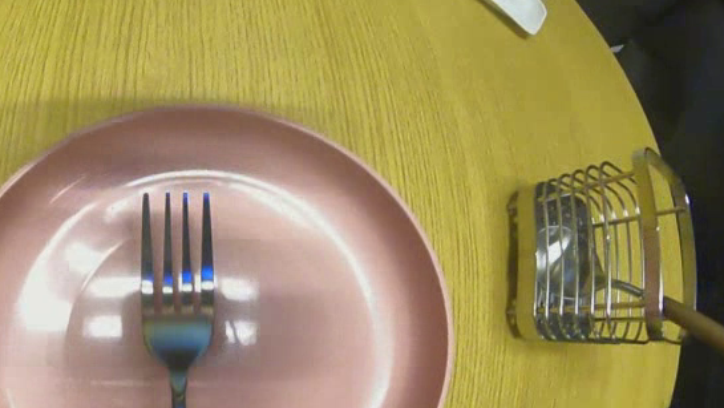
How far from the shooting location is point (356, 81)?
0.244 metres

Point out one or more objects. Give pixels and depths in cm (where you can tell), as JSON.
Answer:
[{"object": "fork", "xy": [177, 305], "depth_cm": 13.8}, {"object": "holder", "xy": [594, 254]}]

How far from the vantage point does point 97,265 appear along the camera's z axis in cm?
13.9

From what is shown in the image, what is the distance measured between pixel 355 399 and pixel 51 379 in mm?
128

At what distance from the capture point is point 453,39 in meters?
0.311

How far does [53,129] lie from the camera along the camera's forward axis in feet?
0.510

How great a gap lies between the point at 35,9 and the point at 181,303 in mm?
204

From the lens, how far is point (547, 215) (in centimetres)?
23.7

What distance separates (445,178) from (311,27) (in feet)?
0.412

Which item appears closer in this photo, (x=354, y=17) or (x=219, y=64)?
(x=219, y=64)

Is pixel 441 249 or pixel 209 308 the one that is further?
pixel 441 249

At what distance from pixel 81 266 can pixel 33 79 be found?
11.3 centimetres

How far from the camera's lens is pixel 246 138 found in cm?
17.1

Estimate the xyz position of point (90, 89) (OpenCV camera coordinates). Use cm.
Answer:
(-11.8, -6.8, 17.0)

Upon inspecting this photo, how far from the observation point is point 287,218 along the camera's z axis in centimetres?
18.0

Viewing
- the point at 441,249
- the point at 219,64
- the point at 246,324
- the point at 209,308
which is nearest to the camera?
the point at 209,308

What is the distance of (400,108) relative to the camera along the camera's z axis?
252 mm

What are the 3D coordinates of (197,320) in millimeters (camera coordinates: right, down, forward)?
(-56, 46, 137)
